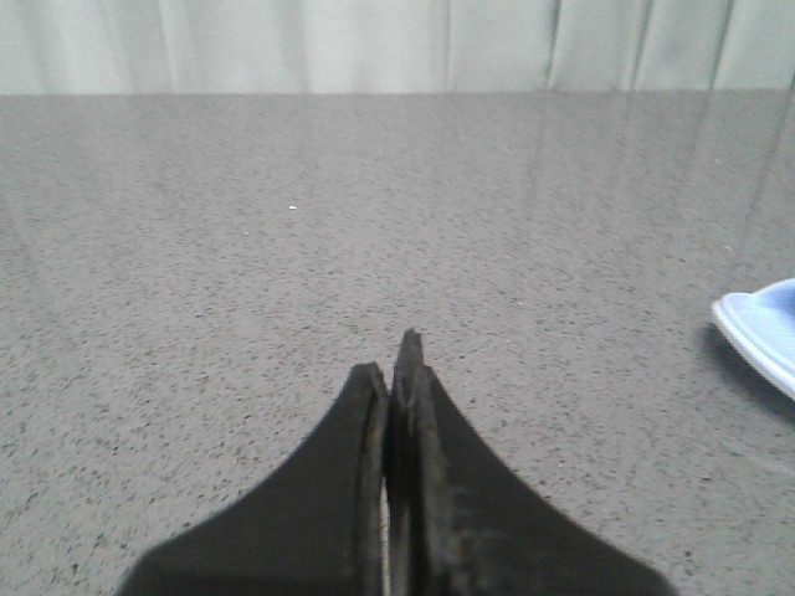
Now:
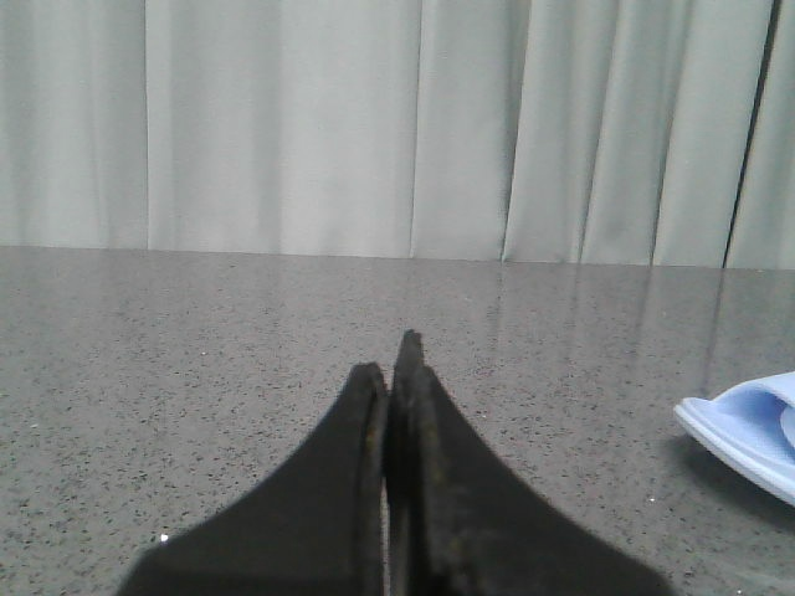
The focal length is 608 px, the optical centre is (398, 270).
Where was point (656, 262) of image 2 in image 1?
[717, 85]
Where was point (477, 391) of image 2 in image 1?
[514, 273]
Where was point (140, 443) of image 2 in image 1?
[199, 343]
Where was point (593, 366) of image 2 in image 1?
[634, 237]
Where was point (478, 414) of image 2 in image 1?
[515, 301]
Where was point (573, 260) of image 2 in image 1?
[625, 86]
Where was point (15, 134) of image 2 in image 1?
out of view
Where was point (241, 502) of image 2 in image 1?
on the gripper
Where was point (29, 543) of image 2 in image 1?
[116, 453]
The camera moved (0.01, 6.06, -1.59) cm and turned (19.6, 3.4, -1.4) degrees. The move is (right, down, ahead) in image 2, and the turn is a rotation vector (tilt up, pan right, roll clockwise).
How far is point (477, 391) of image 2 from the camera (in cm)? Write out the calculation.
Same point in image 1: (514, 273)
Lens distortion: small
With the camera's turn undone = (514, 273) rotated by (-19.6, -3.4, 1.4) degrees = (480, 491)
Parallax in y = 491 - 391 = 100 px
Pixels from centre = 491 - 270 = 221 px
Depth = (focal length * move down - pixels from centre * move ahead) / parallax = (608 * 6.06 - 221 * (-1.59)) / 100 = (3684.48 - (-351.39)) / 100 = 4035.87 / 100 = 40.4 cm
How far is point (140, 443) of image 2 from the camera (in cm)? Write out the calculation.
Same point in image 1: (199, 343)
Lens distortion: small
With the camera's turn undone = (199, 343) rotated by (-19.6, -3.4, 1.4) degrees = (129, 571)
Parallax in y = 571 - 443 = 128 px
Pixels from centre = 571 - 270 = 301 px
Depth = (focal length * move down - pixels from centre * move ahead) / parallax = (608 * 6.06 - 301 * (-1.59)) / 128 = (3684.48 - (-478.59)) / 128 = 4163.07 / 128 = 32.5 cm
